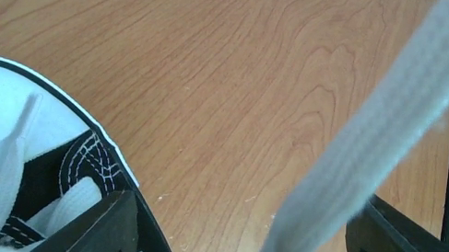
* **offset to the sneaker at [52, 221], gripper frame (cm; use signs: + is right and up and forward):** (-6.3, -2.0, 1.6)
